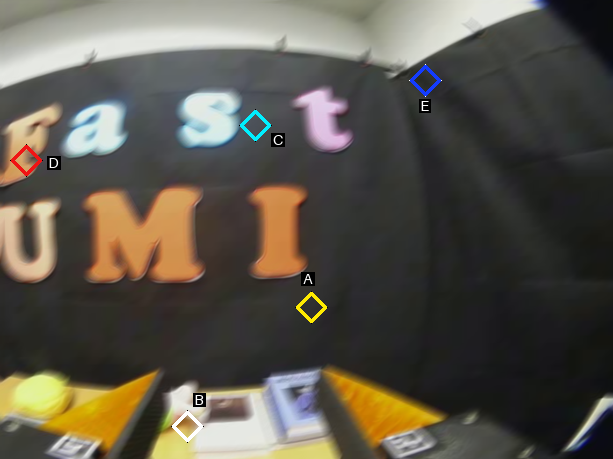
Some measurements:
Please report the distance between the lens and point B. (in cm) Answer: ~50 cm
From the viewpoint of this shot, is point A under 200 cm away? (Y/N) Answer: Y
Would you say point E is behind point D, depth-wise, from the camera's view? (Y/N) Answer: Y
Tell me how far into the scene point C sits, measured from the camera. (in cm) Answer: ~89 cm
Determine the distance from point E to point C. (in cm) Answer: ~77 cm
